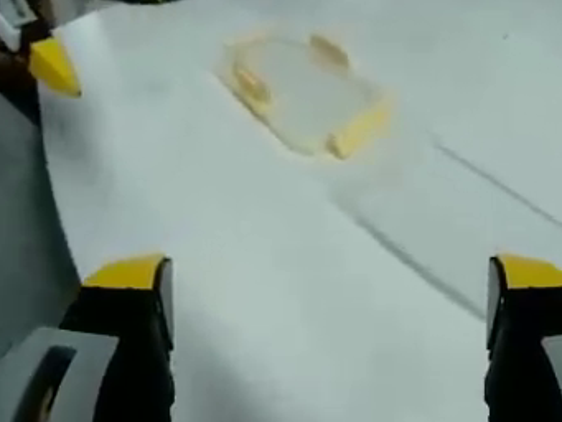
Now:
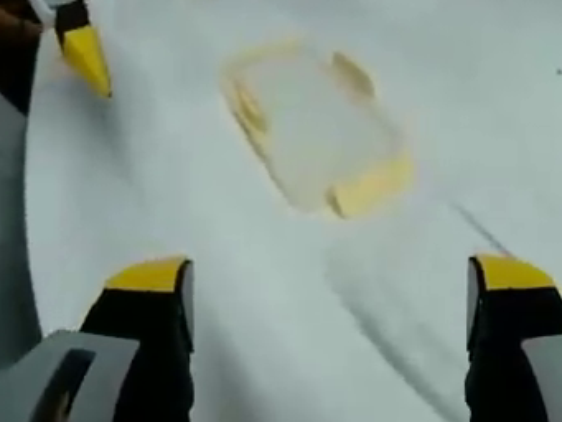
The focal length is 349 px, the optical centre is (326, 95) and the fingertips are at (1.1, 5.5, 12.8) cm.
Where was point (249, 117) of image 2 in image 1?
[248, 91]
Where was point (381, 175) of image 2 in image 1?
[366, 122]
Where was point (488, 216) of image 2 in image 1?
[465, 149]
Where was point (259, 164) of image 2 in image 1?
[261, 125]
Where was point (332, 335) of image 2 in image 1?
[350, 247]
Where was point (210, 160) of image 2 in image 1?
[218, 129]
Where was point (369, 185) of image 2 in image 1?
[357, 130]
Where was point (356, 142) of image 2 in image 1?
[341, 101]
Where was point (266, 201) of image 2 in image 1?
[269, 155]
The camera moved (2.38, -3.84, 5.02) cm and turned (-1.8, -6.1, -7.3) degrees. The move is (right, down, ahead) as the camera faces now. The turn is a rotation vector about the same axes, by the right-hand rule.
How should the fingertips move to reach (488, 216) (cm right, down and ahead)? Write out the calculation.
Same point in image 1: (465, 149)
Lens distortion: too large to triangulate
Estimated depth ≈ 23.0 cm
Right of the camera ≈ 12.1 cm
Down from the camera ≈ 9.0 cm
From the fingertips = (right, down, depth) - fingertips = (12.1, 9.0, 23.0) - (1.1, 5.5, 12.8) = (11.0, 3.5, 10.2) cm
Between the fingers? no
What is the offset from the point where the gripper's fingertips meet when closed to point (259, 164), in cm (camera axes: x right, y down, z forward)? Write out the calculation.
Same point in image 1: (261, 125)
Lens distortion: small
Without the rotation = (261, 125) rotated by (1.8, 6.1, 7.3) degrees = (296, 108)
Parallax in y = 108 - 164 = -56 px
Pixels from centre = 108 - 95 = 13 px
Depth = (focal length × move down - pixels from centre × move ahead) / parallax = (349 × (-3.84) - 13 × 5.02) / (-56) = (-1340.16 - 65.26) / (-56) = -1405.42 / (-56) = 25.1 cm
Right of the camera ≈ -5.0 cm
Down from the camera ≈ 5.1 cm
From the fingertips = (right, down, depth) - fingertips = (-5.0, 5.1, 25.1) - (1.1, 5.5, 12.8) = (-6.1, -0.4, 12.3) cm
Between the fingers? no
